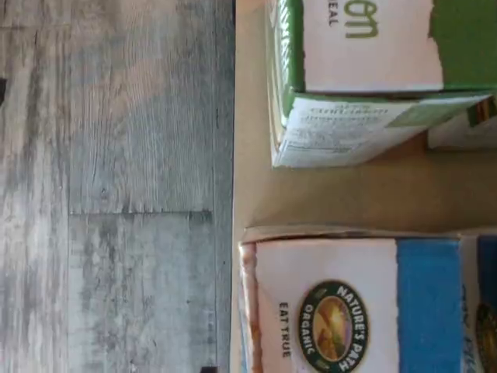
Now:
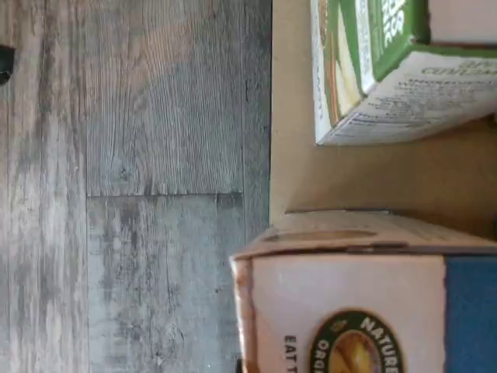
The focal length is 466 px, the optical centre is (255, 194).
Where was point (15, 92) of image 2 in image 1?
[6, 118]
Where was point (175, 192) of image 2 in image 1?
[150, 210]
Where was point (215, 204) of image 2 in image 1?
[187, 222]
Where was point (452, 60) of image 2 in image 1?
[324, 103]
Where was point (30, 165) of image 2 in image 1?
[18, 185]
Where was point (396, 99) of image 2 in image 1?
[308, 130]
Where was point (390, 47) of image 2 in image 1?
[285, 93]
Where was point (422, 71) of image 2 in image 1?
[312, 111]
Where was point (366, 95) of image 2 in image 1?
[285, 127]
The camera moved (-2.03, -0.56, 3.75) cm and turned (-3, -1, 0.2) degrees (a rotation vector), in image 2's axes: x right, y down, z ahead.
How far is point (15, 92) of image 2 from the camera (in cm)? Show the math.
In image 1: (6, 118)
Lens distortion: small
Corrected for the turn = (6, 118) rotated by (3, 1, -0.2) degrees = (14, 94)
Disparity in y = 94 − 92 = 2 px, too small to triangulate
Depth by eye ≈ 40.3 cm
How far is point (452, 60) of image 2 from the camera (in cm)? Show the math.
In image 1: (324, 103)
Lens distortion: small
Corrected for the turn = (324, 103) rotated by (3, 1, -0.2) degrees = (333, 77)
Disparity in x = 333 − 452 = -119 px
Pixels from centre = 333 − 255 = 78 px
Depth = (focal length × move right − pixels from centre × move ahead) / disparity = (466 × (-2.03) − 78 × 3.75) / (-119) = (-945.98 − 292.5) / (-119) = -1238.48 / (-119) = 10.4 cm
